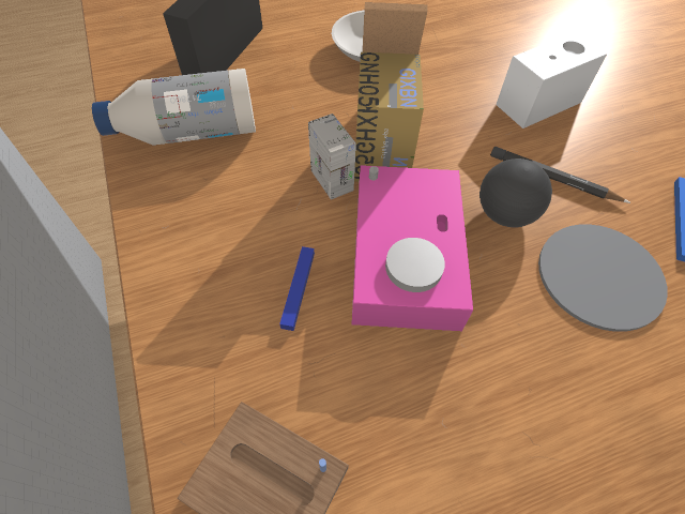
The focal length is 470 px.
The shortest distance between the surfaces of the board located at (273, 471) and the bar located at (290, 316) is 6.1 cm.
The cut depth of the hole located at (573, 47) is 0.6 cm.
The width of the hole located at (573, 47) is 2.1 cm.
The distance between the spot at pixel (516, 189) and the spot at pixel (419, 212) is 7.7 cm.
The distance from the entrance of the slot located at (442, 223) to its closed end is 0.9 cm.
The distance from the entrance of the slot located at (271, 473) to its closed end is 0.4 cm.
